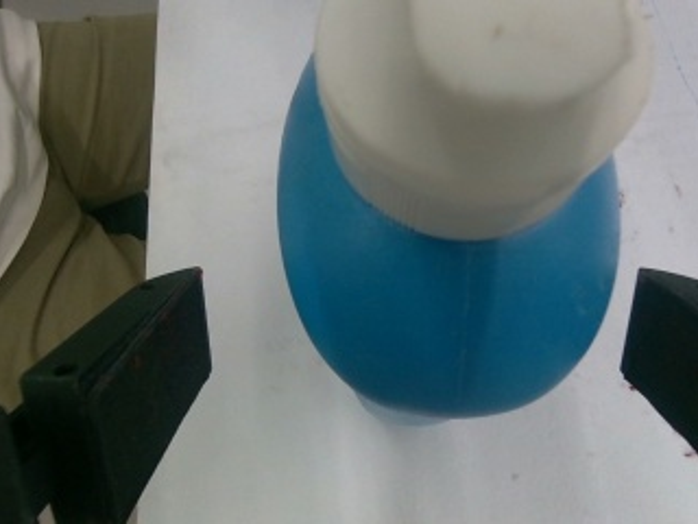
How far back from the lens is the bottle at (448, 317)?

~6.0 cm

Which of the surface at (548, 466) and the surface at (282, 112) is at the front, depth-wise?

the surface at (548, 466)

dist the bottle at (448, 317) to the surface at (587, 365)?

~18.7 cm

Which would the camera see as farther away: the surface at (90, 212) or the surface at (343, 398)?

the surface at (90, 212)

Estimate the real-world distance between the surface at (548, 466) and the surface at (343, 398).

~9.5 cm

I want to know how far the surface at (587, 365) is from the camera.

~21.4 cm

